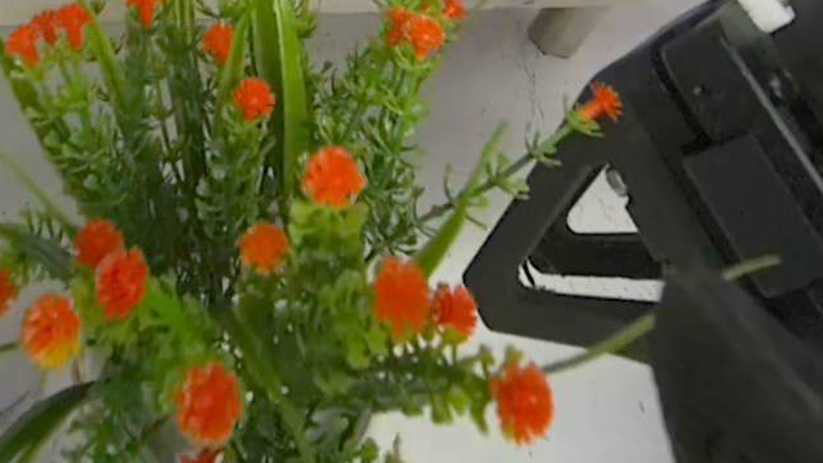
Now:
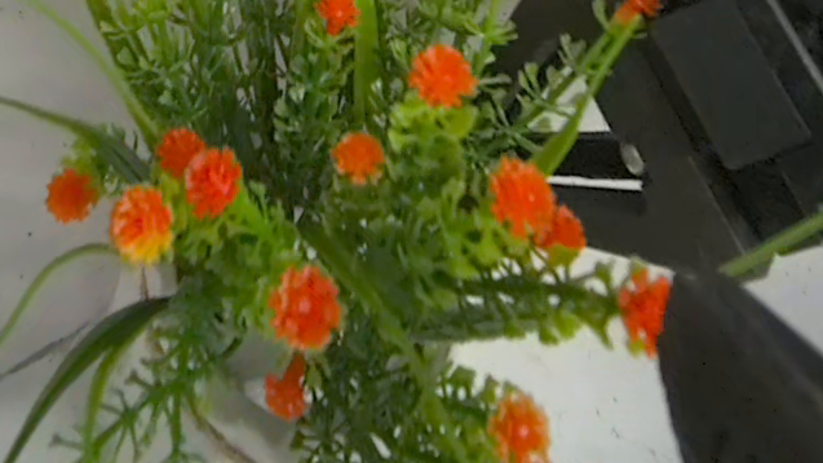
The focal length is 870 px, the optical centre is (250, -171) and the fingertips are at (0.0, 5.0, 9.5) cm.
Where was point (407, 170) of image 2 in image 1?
[308, 260]
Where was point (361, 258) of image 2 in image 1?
[268, 343]
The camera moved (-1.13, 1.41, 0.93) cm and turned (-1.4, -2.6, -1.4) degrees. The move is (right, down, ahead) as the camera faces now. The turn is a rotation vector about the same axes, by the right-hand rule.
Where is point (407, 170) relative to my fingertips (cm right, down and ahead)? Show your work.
In image 1: (308, 260)
Lens distortion: small
Corrected for the turn = (308, 260) rotated by (1.4, 2.6, 1.4) degrees = (337, 237)
Disparity in x = 337 - 407 = -70 px
Pixels from centre = 337 - 250 = 87 px
Depth = (focal length · move right - pixels from centre · move ahead) / disparity = (870 · (-1.13) - 87 · 0.93) / (-70) = (-983.1 - 80.91) / (-70) = -1064.01 / (-70) = 15.2 cm
Right of the camera ≈ 2.7 cm
Down from the camera ≈ 5.5 cm
From the fingertips = (right, down, depth) - fingertips = (2.7, 5.5, 15.2) - (0.0, 5.0, 9.5) = (2.7, 0.5, 5.7) cm
Would the fingertips close on that exact spot? no
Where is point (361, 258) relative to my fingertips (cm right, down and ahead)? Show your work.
In image 1: (268, 343)
Lens distortion: small
Corrected for the turn = (268, 343) rotated by (1.4, 2.6, 1.4) degrees = (295, 316)
Disparity in x = 295 - 361 = -66 px
Pixels from centre = 295 - 250 = 45 px
Depth = (focal length · move right - pixels from centre · move ahead) / disparity = (870 · (-1.13) - 45 · 0.93) / (-66) = (-983.1 - 41.85) / (-66) = -1024.95 / (-66) = 15.5 cm
Right of the camera ≈ 2.0 cm
Down from the camera ≈ 7.1 cm
From the fingertips = (right, down, depth) - fingertips = (2.0, 7.1, 15.5) - (0.0, 5.0, 9.5) = (2.0, 2.1, 6.0) cm
Would the fingertips close on that exact spot? no
